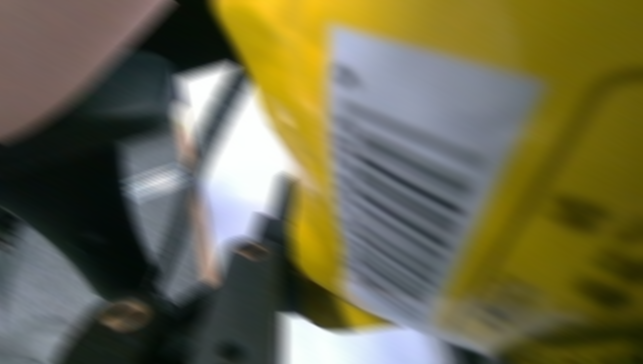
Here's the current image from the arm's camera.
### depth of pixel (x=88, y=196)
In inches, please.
The camera is 9.9 in from pixel (x=88, y=196).

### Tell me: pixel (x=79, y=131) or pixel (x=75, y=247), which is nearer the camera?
Pixel (x=79, y=131), I think.

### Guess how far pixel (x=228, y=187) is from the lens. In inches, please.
About 9.4 in.

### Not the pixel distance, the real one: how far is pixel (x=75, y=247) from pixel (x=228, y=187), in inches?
About 6.3 in apart.

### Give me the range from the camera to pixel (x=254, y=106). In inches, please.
Looks like 11.5 in.

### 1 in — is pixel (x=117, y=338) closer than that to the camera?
no

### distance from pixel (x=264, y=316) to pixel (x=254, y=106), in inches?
About 9.9 in, straight-line.

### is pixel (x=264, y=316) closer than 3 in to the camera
yes

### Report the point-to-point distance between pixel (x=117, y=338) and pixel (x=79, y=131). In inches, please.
6.8 in or so.

